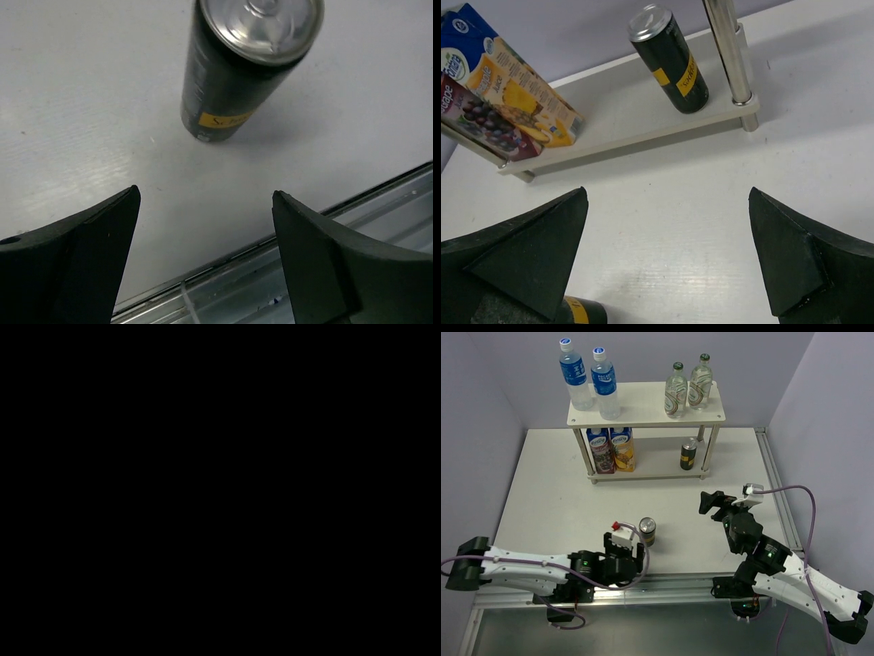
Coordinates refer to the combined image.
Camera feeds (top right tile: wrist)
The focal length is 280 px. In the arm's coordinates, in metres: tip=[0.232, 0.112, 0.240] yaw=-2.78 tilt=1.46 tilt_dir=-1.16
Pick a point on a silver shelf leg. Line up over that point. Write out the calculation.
Silver shelf leg: pixel (728, 48)
Where the gripper would land: (752, 276)
Gap right in the picture ≈ 0.032 m (measured in the arm's xy plane; from this camera angle, the point appears left of the landing spot)
Gap up in the picture ≈ 0.214 m
Picture right, in the arm's axes = (cos(yaw), sin(yaw)) = (cos(-2.78), sin(-2.78)) = (-0.935, -0.354)
Picture up, in the arm's axes = (-sin(yaw), cos(yaw)) = (0.354, -0.935)
Move = gap right × picture right + gap up × picture up = 0.032 × (-0.935, -0.354) + 0.214 × (0.354, -0.935) = (0.046, -0.211) m
Target = tip + move = (0.232, 0.112) + (0.046, -0.211) = (0.278, -0.099) m
Distance to move = √(0.046² + (-0.211)²) = 0.216 m
Already lined up (within 0.02 m)? 0.216 ≥ 0.02, so no
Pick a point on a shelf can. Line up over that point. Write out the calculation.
Shelf can: pixel (671, 62)
Where the gripper would land: (752, 276)
Gap right in the picture ≈ -0.036 m
Gap up in the picture ≈ 0.213 m
Picture right, in the arm's axes = (cos(yaw), sin(yaw)) = (cos(-2.78), sin(-2.78)) = (-0.935, -0.354)
Picture up, in the arm's axes = (-sin(yaw), cos(yaw)) = (0.354, -0.935)
Move = gap right × picture right + gap up × picture up = -0.036 × (-0.935, -0.354) + 0.213 × (0.354, -0.935) = (0.109, -0.186) m
Target = tip + move = (0.232, 0.112) + (0.109, -0.186) = (0.341, -0.074) m
Distance to move = √(0.109² + (-0.186)²) = 0.216 m
Already lined up (within 0.02 m)? 0.216 ≥ 0.02, so no
